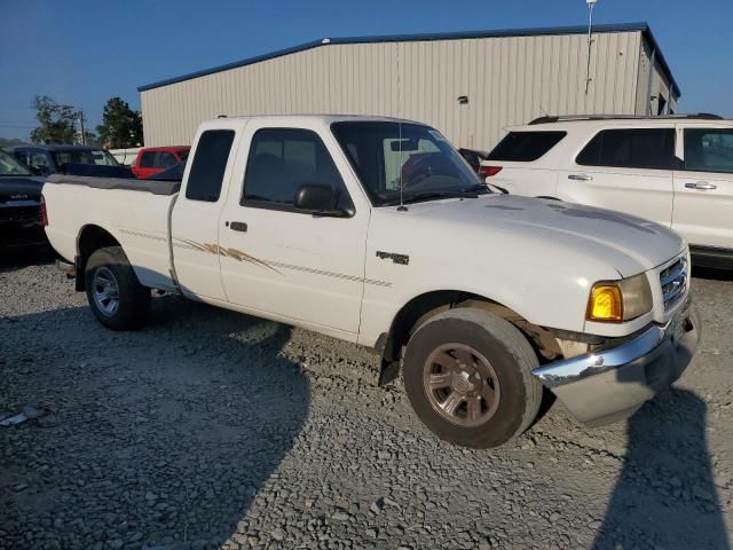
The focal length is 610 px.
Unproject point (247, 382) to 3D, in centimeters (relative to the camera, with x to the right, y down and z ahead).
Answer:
(-87, 79, 452)

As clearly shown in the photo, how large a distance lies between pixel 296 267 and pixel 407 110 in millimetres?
16547

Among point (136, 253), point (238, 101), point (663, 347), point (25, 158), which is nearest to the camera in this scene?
point (663, 347)

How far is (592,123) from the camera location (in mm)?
7527

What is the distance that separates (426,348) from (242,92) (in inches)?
850

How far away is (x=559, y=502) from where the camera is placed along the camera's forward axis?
300 centimetres

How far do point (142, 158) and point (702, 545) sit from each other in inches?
679

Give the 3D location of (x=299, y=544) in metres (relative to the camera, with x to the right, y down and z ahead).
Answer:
(-0.30, 1.19, 2.71)

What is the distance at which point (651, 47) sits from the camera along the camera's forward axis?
1822 cm

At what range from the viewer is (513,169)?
7.87m

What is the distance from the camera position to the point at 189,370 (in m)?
4.76

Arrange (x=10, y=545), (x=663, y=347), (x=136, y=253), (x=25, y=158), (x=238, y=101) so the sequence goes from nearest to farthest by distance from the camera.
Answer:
1. (x=10, y=545)
2. (x=663, y=347)
3. (x=136, y=253)
4. (x=25, y=158)
5. (x=238, y=101)

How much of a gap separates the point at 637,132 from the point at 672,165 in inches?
22.5

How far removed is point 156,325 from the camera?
5.89m

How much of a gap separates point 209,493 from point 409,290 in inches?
60.4

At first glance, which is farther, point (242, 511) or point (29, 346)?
point (29, 346)

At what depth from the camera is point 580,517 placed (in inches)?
113

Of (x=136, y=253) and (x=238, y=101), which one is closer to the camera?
(x=136, y=253)

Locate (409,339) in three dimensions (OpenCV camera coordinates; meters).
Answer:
(0.26, 0.40, 3.77)

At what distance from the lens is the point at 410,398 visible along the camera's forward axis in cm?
364

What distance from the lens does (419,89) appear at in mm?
19203

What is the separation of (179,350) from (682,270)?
3.87 m

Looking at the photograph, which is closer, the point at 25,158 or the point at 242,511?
the point at 242,511
